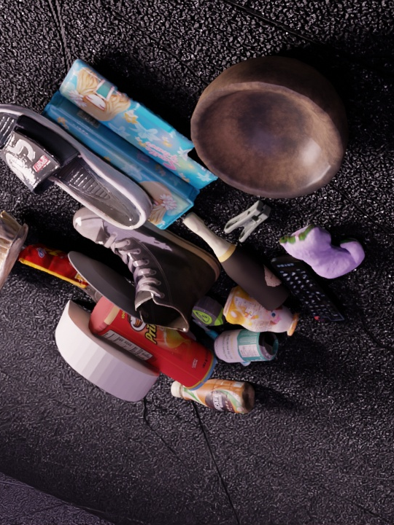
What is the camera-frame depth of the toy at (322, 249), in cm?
86.7
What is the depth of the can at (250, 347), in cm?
112.0
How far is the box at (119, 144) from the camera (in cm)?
85.4
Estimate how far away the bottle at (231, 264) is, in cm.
94.9
